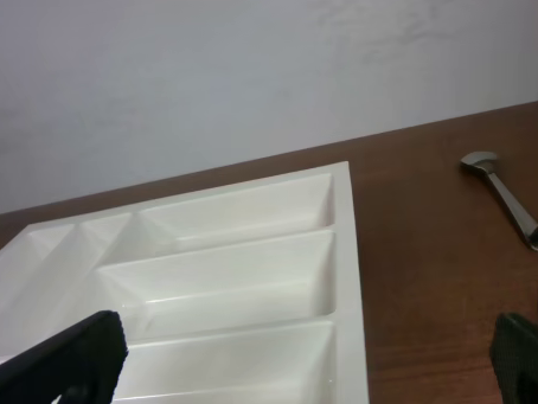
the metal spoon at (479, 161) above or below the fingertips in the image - above
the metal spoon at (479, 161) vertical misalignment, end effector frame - down 8.4 centimetres
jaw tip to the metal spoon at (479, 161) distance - 41.0 centimetres
